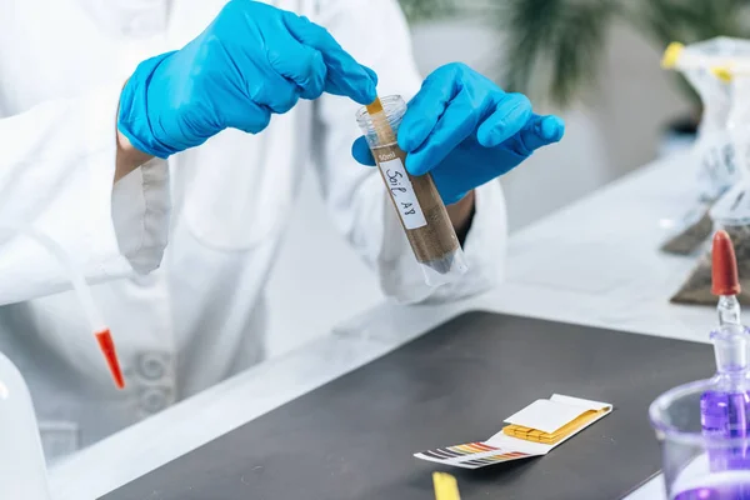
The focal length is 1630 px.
I need to know which is nearer the camera, the blue latex glove @ <468, 131> or the red-tipped pipette @ <725, 279>. -> red-tipped pipette
Depth to the surface at <28, 79>, please. Use centimetres. Round it. Just the number. -> 113
Depth reading at the surface at <91, 268>? Use centimetres. Round it. Just the number. -> 101
what's the real distance the clear plastic container @ <414, 198> to the red-tipped pipette @ <725, 279>
Use centimetres. Round it. Just the number. -> 21
